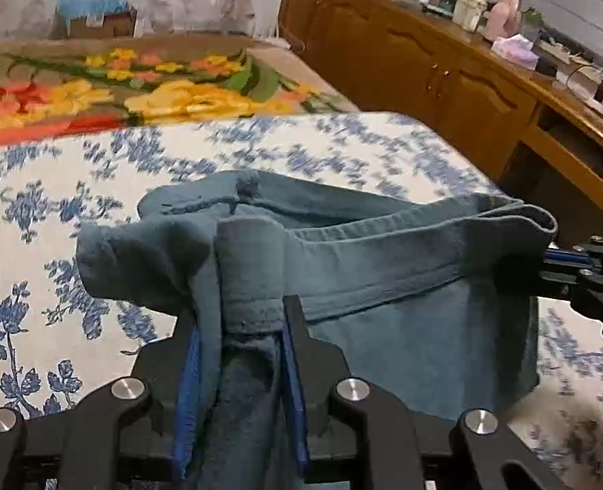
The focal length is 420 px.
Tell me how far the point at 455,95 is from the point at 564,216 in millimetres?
567

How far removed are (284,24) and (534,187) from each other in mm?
1472

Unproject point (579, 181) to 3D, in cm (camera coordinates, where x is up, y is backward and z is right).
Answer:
(16.7, -108.4, 85.2)

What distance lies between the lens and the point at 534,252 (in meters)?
0.19

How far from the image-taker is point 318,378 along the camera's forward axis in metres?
0.09

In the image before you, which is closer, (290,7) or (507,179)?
(507,179)

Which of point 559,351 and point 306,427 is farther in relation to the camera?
point 559,351

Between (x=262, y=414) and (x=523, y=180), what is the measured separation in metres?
1.53

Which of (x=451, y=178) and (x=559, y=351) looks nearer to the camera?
(x=559, y=351)

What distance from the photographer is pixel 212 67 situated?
1.13m

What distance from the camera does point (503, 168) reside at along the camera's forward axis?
4.218ft

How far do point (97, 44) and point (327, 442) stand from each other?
133.5 centimetres

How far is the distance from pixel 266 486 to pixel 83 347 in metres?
0.13

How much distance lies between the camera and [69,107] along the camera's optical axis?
2.612 ft

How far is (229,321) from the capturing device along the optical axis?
0.377 ft

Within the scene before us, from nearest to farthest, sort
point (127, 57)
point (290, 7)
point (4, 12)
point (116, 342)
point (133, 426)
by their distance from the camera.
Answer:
point (133, 426)
point (116, 342)
point (127, 57)
point (4, 12)
point (290, 7)

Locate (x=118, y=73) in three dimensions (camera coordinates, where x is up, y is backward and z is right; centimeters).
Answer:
(44.6, -97.2, -46.8)

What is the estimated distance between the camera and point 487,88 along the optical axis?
125.1cm

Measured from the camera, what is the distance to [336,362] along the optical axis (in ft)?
0.31

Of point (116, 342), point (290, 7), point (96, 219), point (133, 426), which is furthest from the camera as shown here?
point (290, 7)

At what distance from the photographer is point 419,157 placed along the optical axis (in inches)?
16.89

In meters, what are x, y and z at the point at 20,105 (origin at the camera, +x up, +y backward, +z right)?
(0.305, -0.761, -0.618)

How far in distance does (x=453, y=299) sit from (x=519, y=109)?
127.2cm
